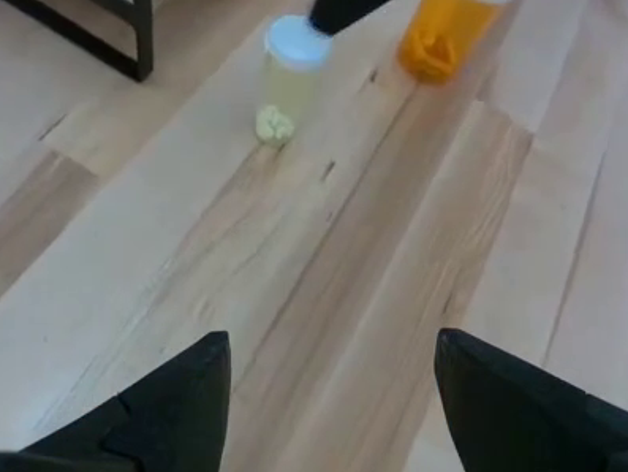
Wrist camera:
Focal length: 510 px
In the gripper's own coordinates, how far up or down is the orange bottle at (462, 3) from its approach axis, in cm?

up 9.2 centimeters

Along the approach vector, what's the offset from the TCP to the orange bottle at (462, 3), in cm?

19.3 centimeters

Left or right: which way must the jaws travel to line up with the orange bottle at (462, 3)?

right

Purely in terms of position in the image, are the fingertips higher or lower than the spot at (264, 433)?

higher

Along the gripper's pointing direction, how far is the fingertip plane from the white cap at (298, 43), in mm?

134 millimeters

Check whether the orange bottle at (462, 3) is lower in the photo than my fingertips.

no

